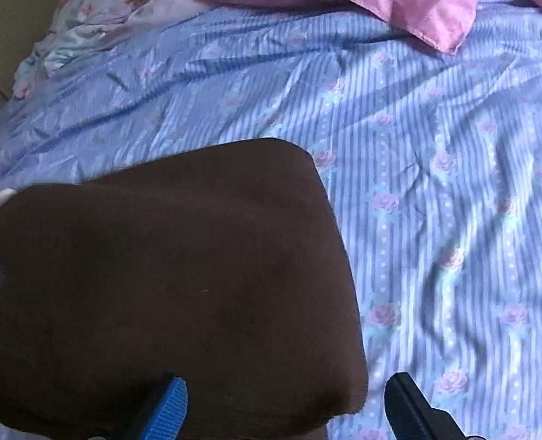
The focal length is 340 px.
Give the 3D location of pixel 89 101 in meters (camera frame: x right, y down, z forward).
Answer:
(-0.266, -0.187, 0.431)

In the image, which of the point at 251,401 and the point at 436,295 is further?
the point at 436,295

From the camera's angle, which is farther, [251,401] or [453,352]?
[453,352]

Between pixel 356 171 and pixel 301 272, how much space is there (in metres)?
0.140

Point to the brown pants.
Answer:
(171,290)

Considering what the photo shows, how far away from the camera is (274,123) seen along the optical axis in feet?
0.985

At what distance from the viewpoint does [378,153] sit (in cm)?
27.0

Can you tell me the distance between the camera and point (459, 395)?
6.77 inches

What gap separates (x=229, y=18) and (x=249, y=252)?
0.403m

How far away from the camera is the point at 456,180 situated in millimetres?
244

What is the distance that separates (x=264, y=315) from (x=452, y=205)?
0.593 ft

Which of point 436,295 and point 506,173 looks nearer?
point 436,295

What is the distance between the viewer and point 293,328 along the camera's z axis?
136 millimetres

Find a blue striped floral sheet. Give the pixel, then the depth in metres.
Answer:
(500, 235), 0.214 metres

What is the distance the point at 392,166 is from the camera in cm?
26.2

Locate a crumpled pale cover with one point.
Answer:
(100,16)

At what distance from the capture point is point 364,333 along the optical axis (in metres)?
0.209

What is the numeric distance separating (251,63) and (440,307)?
0.321 metres

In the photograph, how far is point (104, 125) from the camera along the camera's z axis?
41.6cm

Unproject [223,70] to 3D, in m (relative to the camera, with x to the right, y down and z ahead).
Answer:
(-0.056, -0.178, 0.371)
